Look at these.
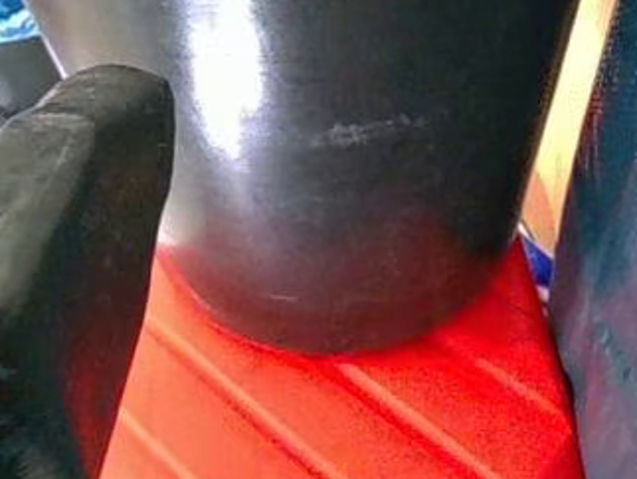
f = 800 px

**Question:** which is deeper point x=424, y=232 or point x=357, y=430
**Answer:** point x=357, y=430

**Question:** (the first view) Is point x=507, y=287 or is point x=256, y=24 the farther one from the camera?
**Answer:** point x=507, y=287

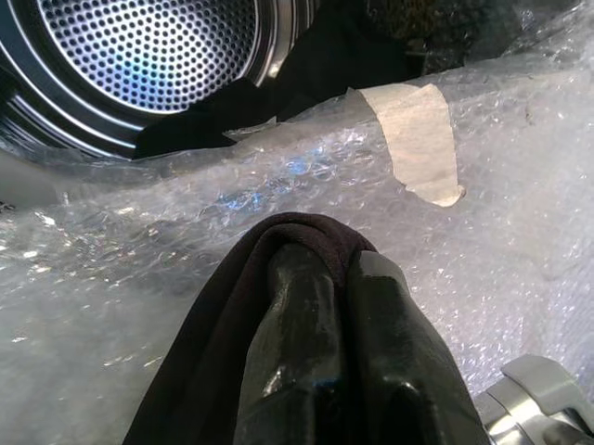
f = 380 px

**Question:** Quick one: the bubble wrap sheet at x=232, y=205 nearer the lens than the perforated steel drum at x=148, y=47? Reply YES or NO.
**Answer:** YES.

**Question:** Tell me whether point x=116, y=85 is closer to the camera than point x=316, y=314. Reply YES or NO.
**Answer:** NO.

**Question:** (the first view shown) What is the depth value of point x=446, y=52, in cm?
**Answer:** 26.5

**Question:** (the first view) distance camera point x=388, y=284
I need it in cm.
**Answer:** 38.4

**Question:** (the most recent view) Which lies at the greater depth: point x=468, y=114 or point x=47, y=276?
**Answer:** point x=468, y=114

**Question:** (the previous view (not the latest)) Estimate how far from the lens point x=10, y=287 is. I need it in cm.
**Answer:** 6.0

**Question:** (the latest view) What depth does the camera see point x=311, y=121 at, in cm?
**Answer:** 15.1

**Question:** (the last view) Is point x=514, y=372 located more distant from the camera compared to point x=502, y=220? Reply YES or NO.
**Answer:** NO.

